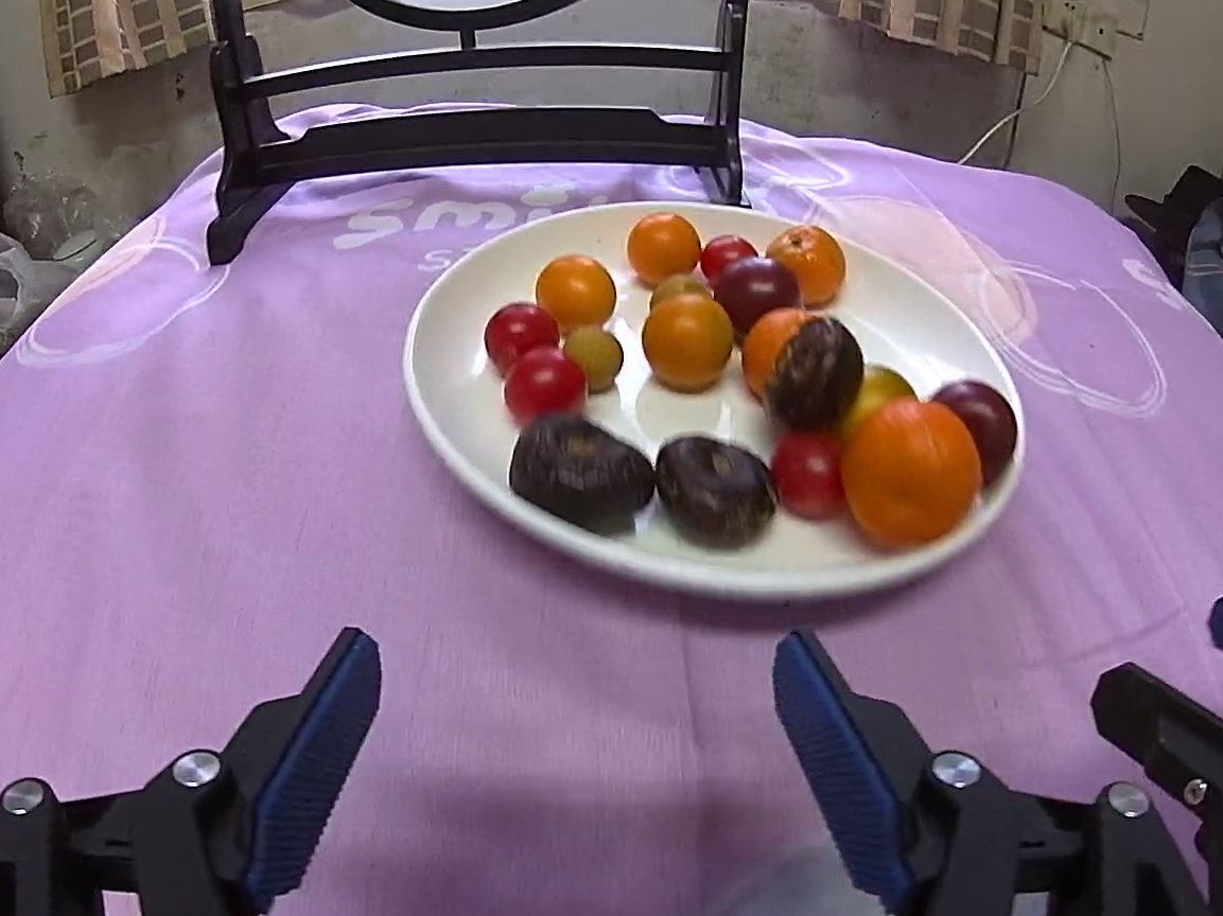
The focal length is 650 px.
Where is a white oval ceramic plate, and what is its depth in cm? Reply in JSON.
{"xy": [907, 323], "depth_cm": 29.2}
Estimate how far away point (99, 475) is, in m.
0.234
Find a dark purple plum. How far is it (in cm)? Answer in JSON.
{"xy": [981, 422], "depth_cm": 18.7}
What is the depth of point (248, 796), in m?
0.067
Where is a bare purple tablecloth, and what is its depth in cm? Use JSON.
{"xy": [159, 518], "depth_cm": 22.1}
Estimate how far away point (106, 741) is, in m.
0.159
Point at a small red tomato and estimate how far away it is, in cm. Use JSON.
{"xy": [806, 472], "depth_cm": 20.7}
